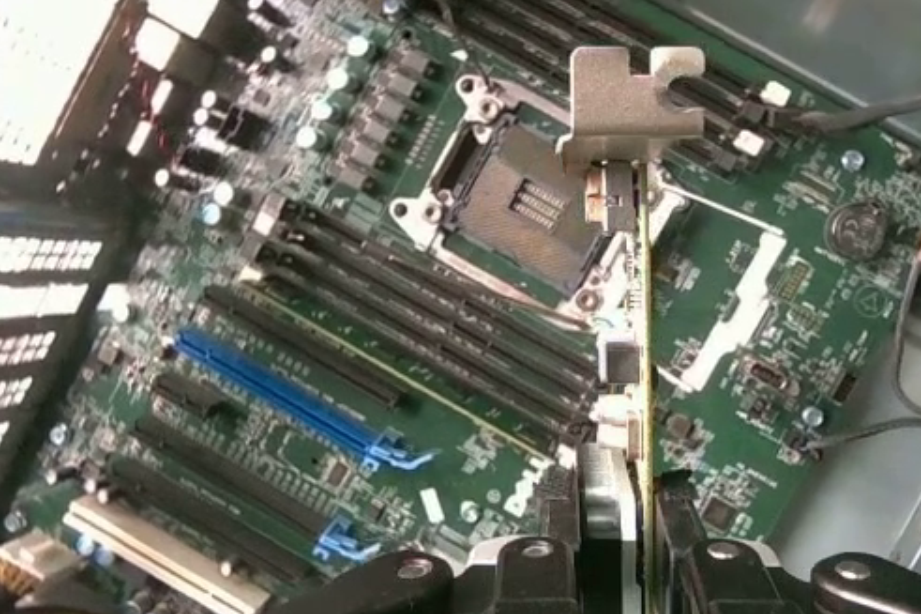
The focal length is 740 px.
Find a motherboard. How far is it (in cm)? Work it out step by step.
Location: (338, 370)
Edges: (136, 175), (784, 507)
Size in pixels = √((784 − 136)² + (507 − 175)²) = 728 px
Real size ≈ 29.3 cm
Depth = focal length × real size ÷ size in pixels = 740 × 29.3 ÷ 728 = 29.8 cm
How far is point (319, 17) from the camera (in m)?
0.297
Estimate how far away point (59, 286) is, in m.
0.279
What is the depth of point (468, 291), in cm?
29.2
